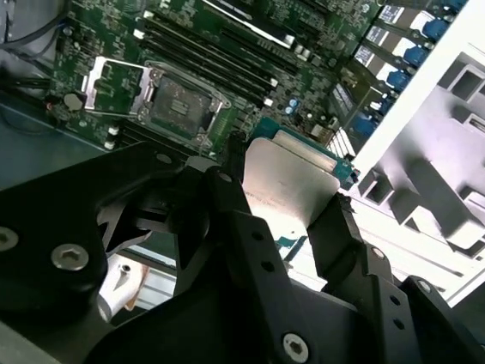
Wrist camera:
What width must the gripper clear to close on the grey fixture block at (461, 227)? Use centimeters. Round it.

From the image, the width of the grey fixture block at (461, 227) is estimated at 3 cm.

